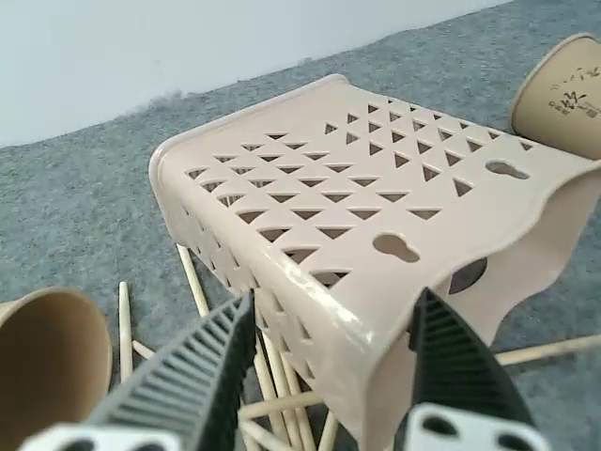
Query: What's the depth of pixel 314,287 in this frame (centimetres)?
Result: That's 14.1 cm.
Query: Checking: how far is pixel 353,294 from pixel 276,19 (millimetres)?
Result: Best guess: 335 mm.
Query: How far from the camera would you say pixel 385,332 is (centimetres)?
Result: 12.6 cm, roughly.
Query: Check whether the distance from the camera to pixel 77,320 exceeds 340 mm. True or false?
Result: false
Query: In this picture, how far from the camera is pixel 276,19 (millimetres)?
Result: Close to 394 mm.
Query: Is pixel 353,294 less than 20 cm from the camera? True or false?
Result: true
